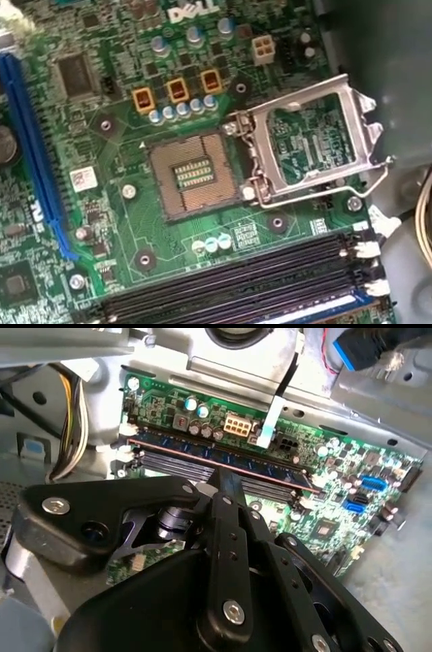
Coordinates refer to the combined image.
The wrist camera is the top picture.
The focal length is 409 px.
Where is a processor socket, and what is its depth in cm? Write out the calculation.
Pixel: (196, 175)
Edges: (184, 138), (203, 211)
Size in the image = sqrt((203 - 184)^2 + (211 - 138)^2) = 75 px
True size ≈ 4.0 cm
Distance from the camera = focal length * true size / size in the image = 409 * 4.0 / 75 = 21.8 cm
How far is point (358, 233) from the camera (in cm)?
20.8
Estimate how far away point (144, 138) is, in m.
0.219
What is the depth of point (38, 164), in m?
0.208
